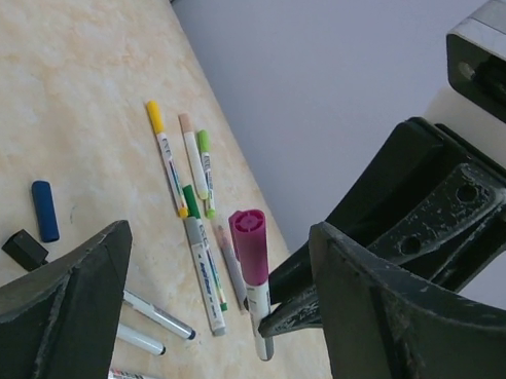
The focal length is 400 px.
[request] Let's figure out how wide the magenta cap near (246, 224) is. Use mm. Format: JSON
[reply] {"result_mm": 11}
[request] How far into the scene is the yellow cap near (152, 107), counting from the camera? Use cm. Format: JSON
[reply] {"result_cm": 46.4}
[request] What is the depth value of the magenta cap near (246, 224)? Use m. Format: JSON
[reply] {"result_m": 0.141}
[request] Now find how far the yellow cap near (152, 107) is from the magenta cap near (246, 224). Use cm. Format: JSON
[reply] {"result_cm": 34.8}
